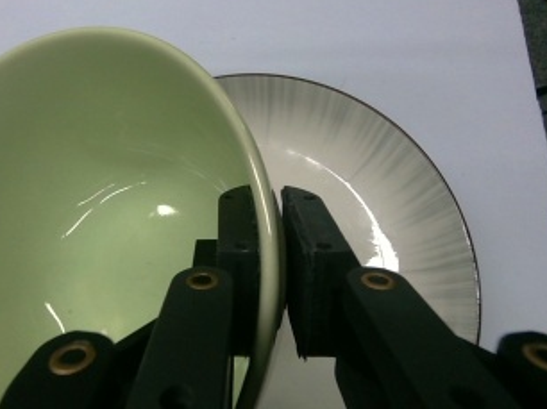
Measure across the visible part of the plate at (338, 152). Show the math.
Real size ≈ 12.8 cm
Opposite edges: (241, 76), (476, 277)
Size in the image = √((476 - 241)² + (277 - 76)²) = 309 px
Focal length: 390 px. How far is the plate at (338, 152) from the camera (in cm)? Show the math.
Depth = focal length · real size / size in the image = 390 · 12.8 / 309 = 16.2 cm
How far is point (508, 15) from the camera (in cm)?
20.6
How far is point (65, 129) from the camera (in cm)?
11.1
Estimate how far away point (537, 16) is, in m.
0.783
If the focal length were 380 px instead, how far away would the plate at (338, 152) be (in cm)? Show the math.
Depth = focal length · real size / size in the image = 380 · 12.8 / 309 = 15.7 cm
